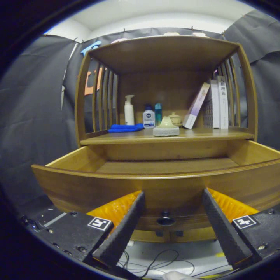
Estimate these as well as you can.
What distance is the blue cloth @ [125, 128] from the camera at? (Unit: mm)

536 mm

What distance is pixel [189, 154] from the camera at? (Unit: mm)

417 mm

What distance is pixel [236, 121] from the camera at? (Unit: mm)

343 mm

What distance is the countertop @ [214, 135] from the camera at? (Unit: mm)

300 mm

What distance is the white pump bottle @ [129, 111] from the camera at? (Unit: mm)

589 mm

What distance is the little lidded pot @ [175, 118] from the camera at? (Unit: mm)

546 mm

